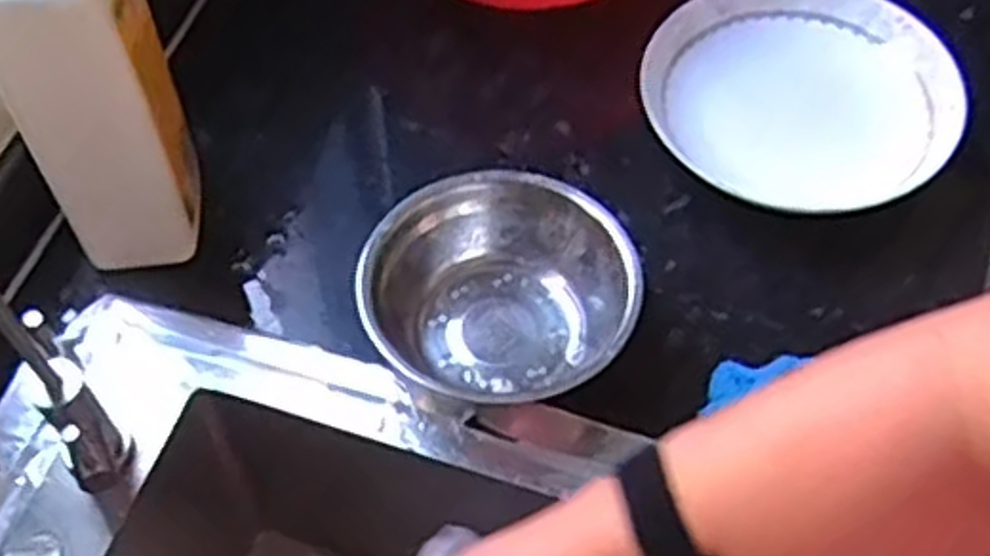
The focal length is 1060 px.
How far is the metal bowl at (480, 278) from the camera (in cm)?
63.4
